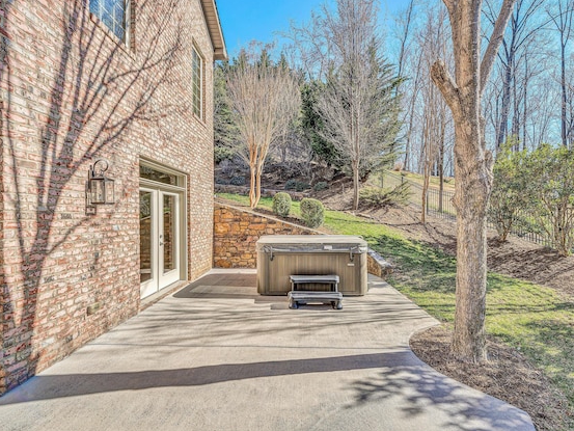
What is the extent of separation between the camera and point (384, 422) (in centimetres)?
237

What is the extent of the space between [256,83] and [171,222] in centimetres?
584

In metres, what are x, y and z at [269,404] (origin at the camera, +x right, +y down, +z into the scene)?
(-0.13, 1.44, 2.60)

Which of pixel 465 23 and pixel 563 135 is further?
pixel 563 135

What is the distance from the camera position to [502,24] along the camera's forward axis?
132 inches

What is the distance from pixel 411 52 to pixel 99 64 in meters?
16.5

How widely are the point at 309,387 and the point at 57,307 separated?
2.49 m

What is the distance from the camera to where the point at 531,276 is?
721 centimetres

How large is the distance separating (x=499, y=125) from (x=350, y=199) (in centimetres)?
894

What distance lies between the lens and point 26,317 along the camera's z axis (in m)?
2.93

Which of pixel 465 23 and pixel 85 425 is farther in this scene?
pixel 465 23

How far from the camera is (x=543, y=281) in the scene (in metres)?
6.83

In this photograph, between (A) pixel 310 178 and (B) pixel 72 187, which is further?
(A) pixel 310 178

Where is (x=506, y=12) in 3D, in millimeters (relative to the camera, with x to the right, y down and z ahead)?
(2186, -2019, 3343)

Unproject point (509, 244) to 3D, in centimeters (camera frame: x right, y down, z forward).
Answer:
(614, 80, 925)

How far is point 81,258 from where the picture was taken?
3.67 meters

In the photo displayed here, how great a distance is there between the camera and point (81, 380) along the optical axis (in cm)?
299

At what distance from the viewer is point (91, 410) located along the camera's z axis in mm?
2543

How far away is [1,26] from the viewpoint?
2.67 m

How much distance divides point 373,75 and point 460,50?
38.6 feet

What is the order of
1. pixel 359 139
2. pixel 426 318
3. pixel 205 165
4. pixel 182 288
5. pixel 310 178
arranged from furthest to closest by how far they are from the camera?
pixel 310 178 > pixel 359 139 > pixel 205 165 > pixel 182 288 > pixel 426 318

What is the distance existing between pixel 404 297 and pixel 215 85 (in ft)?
57.7

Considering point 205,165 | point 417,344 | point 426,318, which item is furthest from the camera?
point 205,165
